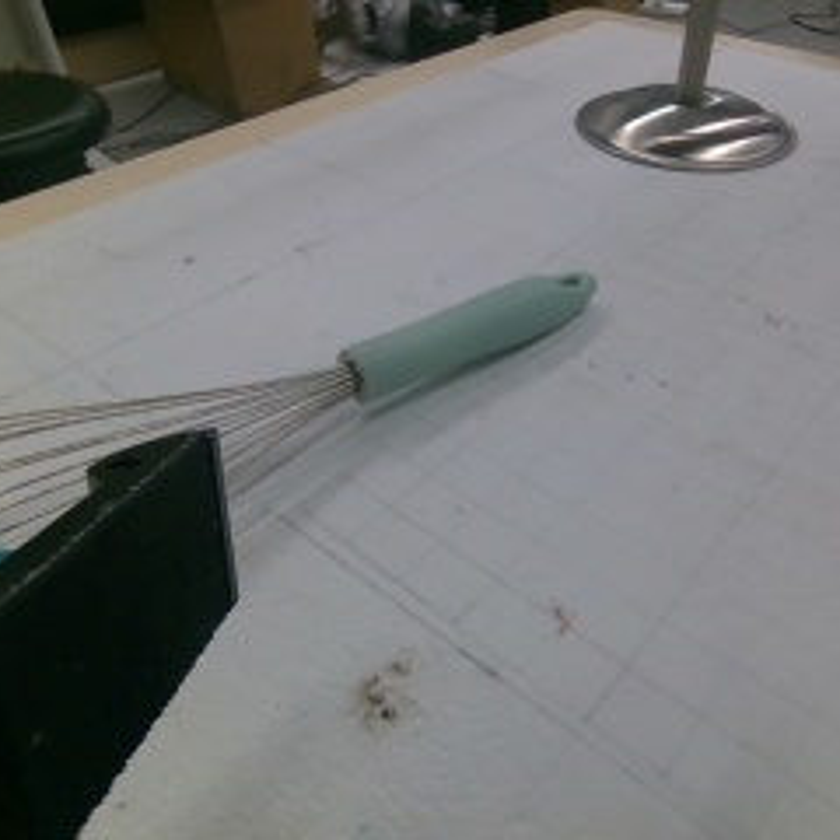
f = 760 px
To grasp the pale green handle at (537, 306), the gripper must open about 22 mm.
